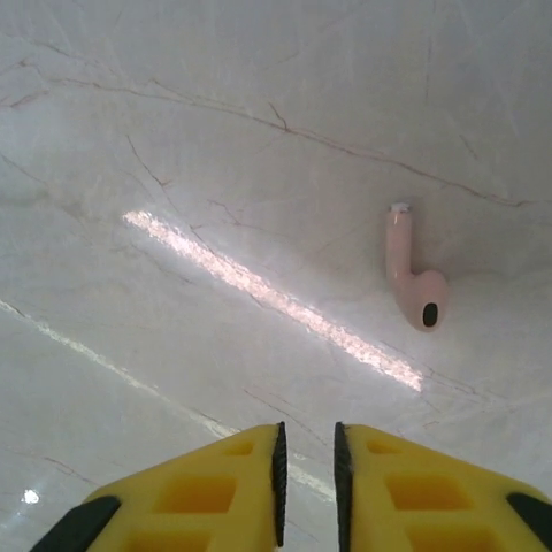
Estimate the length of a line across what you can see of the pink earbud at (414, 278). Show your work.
Real size: about 3.1 cm
Edge pixels: (387, 221), (437, 325)
Size in pixels = sqrt((437 - 387)^2 + (325 - 221)^2) = 115 px
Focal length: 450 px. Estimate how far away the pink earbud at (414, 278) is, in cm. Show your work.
Distance from the camera = focal length * real size / size in pixels = 450 * 3.1 / 115 = 12.1 cm
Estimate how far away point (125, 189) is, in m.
0.13
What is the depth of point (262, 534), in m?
0.06
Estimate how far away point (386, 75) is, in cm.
10.5
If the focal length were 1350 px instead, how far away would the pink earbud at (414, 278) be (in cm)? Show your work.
Distance from the camera = focal length * real size / size in pixels = 1350 * 3.1 / 115 = 36.4 cm
